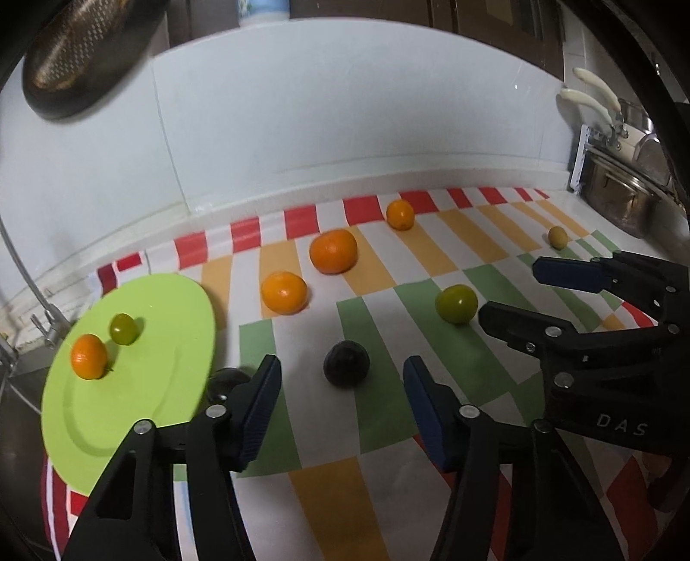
(1) From the camera's viewpoint, is the surface at (498, 137) closer in than the surface at (308, 476)?
Solution: No.
(2) the table near (380, 415) or the surface at (423, 260) nearer to camera
Solution: The table near (380, 415).
(3) Okay, how far behind the surface at (280, 473) does the surface at (436, 316) sit (inches)?
Solution: Roughly 2.8 inches.
(4) Which sits further from the lens, the surface at (384, 311) or the surface at (467, 357)?
Solution: The surface at (384, 311).
